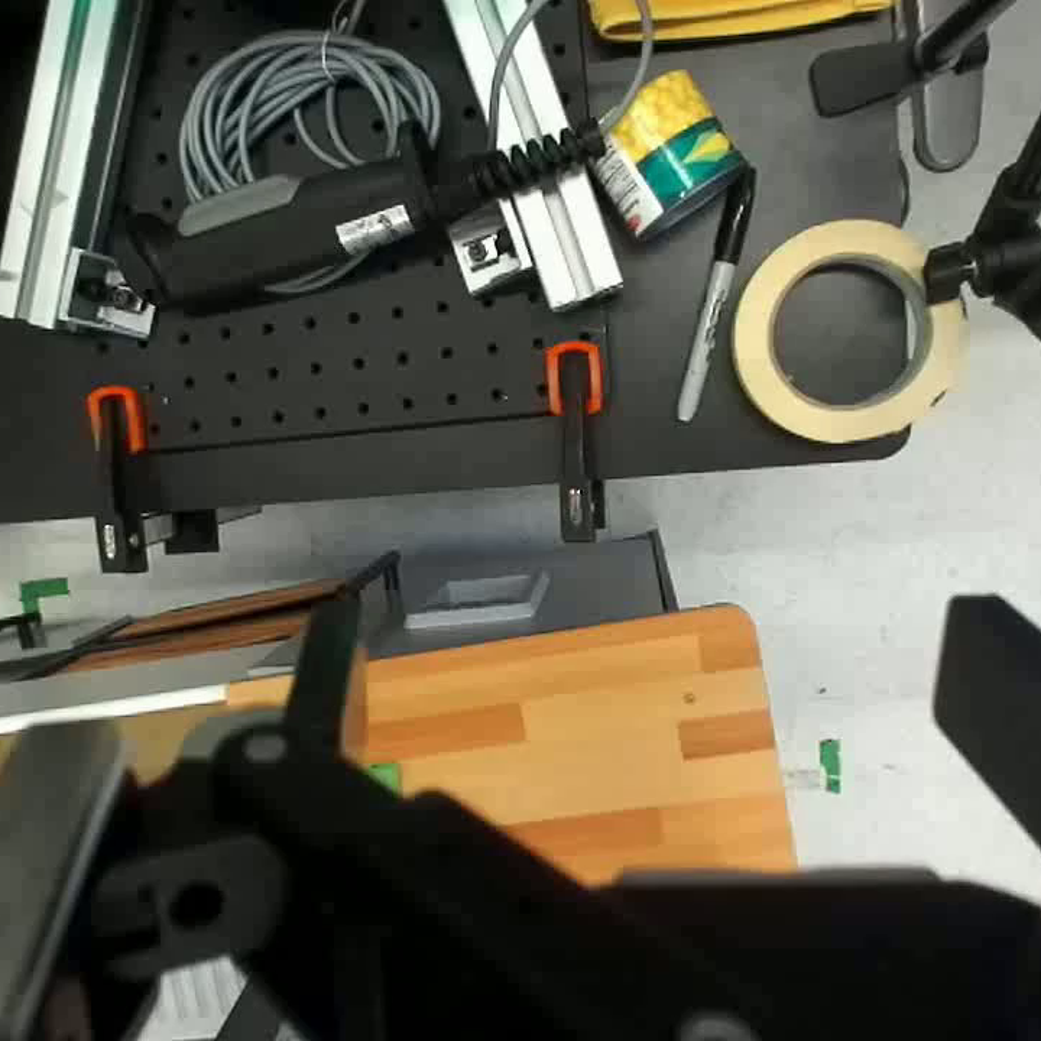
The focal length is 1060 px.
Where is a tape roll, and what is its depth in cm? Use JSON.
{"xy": [767, 333], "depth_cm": 53.7}
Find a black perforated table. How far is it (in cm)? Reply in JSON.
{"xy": [369, 363], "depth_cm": 58.5}
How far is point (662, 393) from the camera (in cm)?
56.7
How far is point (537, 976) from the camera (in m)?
0.074
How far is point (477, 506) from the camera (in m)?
1.348
